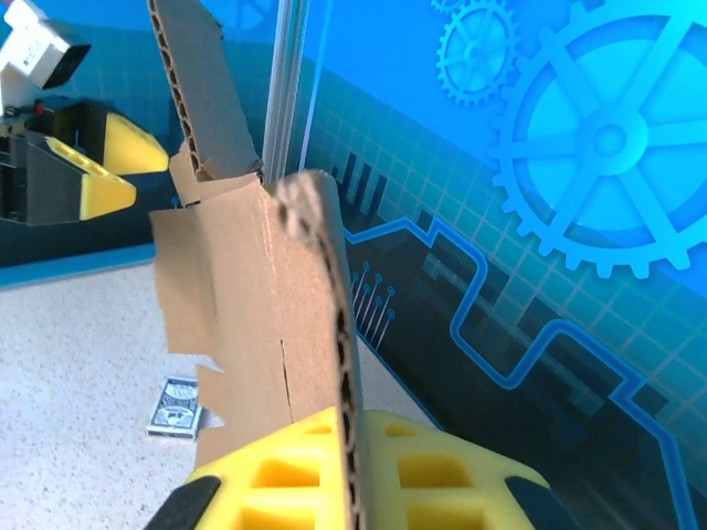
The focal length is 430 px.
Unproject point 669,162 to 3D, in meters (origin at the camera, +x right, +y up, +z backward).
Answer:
(0.299, 0.101, -0.406)

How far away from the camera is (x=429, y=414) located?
72.4 cm

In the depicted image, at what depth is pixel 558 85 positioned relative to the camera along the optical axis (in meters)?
0.473

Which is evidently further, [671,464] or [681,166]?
[671,464]

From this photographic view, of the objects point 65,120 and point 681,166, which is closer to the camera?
point 65,120

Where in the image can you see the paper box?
[249, 320]

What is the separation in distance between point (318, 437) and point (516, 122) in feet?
1.742

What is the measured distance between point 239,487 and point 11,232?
0.908 m

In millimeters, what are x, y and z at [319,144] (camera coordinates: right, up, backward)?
(-69, 246, -847)

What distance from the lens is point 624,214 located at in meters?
0.446

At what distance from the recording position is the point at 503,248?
56.9cm

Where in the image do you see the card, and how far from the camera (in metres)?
(173, 406), 0.621 metres

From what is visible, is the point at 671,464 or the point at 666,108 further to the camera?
the point at 671,464

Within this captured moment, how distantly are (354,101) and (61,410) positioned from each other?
0.647 m

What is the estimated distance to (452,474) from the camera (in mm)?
70

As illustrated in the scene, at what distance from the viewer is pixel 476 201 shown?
0.588 m

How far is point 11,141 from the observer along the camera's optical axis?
279mm

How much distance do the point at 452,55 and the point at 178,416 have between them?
626 mm

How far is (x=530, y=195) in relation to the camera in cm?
52.5
